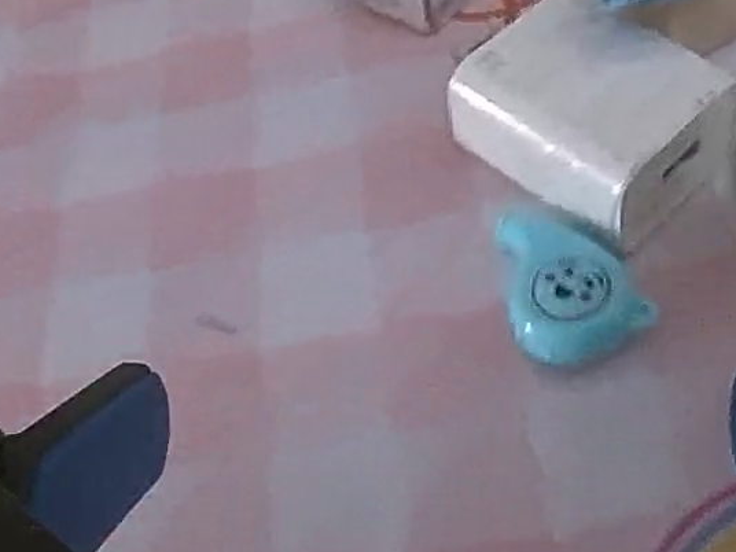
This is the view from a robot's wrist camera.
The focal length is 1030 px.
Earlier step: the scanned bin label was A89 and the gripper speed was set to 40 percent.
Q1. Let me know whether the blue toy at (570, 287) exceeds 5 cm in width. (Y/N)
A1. N.

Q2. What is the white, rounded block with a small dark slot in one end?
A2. It looks like a USB power adapter.

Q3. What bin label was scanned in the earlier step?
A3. The scanned bin label was A89.

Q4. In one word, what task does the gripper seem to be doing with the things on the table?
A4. Picking

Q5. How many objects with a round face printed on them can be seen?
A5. There is one object with a round face printed on it.

